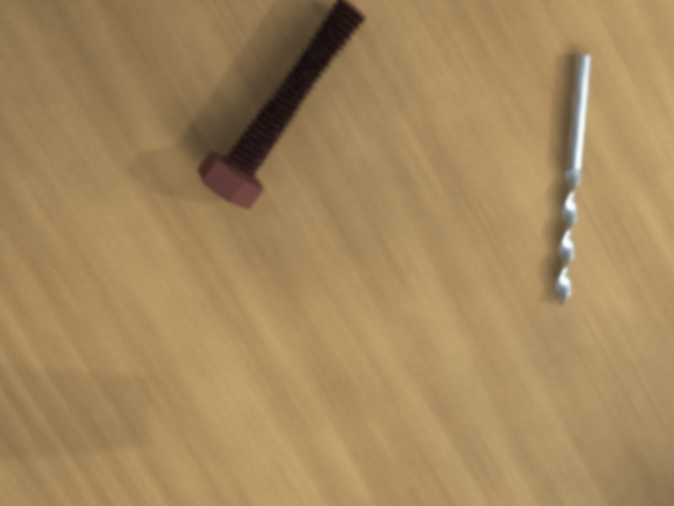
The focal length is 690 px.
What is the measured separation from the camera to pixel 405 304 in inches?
6.37

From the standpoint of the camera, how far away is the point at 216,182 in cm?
14.9

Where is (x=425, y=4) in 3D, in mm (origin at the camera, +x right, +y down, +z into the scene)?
(19, -55, 151)

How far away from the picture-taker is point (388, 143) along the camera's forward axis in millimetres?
156

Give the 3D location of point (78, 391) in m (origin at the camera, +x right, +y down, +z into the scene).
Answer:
(-0.062, 0.033, 0.172)

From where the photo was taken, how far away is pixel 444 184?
15.7 cm

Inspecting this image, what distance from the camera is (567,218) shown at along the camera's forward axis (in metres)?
0.153

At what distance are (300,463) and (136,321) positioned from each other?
0.170 feet

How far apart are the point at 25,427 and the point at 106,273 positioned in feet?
0.145

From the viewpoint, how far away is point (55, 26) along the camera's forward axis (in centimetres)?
15.9

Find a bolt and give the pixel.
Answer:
[279,109]

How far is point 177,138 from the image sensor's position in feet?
0.527

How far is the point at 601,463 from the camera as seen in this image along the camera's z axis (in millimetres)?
163

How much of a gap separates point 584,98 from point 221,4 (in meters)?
0.083

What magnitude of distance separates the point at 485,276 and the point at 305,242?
4.2cm
